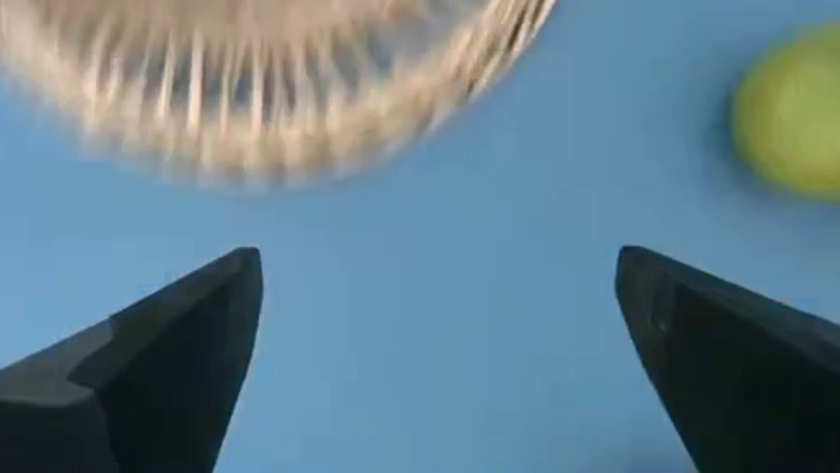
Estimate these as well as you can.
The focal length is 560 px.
The separation between the fingertips and the fruit located at (835, 96) measures 8.0 inches.
